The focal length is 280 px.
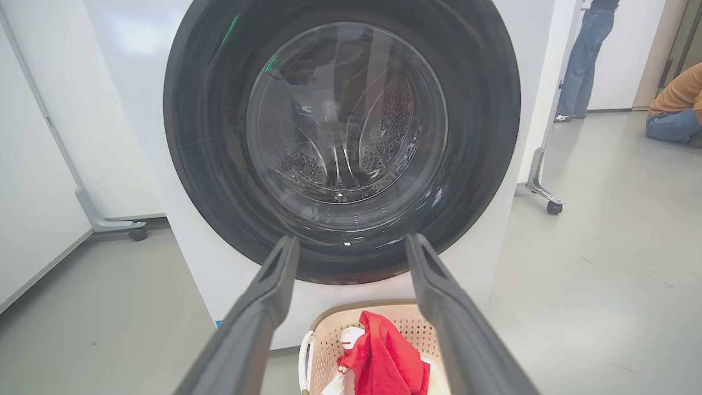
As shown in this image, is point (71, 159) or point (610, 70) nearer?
point (71, 159)

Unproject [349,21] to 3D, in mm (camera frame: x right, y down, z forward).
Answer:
(-2, -202, 314)

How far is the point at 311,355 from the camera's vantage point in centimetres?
41.8

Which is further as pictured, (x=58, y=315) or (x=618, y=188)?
(x=618, y=188)

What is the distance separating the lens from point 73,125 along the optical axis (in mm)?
798

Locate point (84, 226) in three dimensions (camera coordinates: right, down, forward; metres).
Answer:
(-0.893, 0.097, 0.892)

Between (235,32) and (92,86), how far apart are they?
789 mm

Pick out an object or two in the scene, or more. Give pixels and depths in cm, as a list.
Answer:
- basket [324,339]: 47.3 cm
- door [212,138]: 34.4 cm

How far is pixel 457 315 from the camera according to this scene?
0.07m

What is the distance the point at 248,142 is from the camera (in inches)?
14.74

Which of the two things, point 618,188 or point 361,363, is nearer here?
point 361,363

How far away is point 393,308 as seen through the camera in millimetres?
503

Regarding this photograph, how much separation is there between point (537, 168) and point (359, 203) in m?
0.96

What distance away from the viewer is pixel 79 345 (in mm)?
585

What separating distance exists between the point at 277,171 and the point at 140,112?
0.599ft

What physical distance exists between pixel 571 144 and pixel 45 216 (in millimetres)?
2570

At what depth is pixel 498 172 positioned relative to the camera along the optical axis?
1.256 ft

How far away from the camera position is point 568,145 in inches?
69.53
